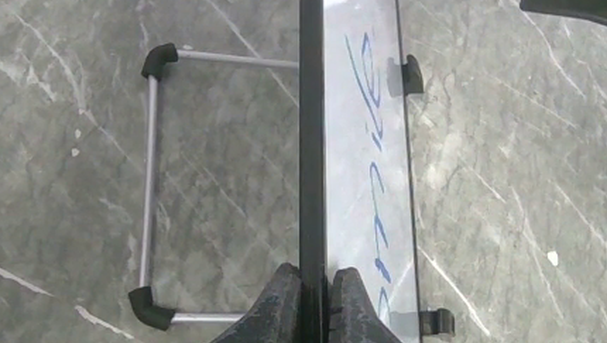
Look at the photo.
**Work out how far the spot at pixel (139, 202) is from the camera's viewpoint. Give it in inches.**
13

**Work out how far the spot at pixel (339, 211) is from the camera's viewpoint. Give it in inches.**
6

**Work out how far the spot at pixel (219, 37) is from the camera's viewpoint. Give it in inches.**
15

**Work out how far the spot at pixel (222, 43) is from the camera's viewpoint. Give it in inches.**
15

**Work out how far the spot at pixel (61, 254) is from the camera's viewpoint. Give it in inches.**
12

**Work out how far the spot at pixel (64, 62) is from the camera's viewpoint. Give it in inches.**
13

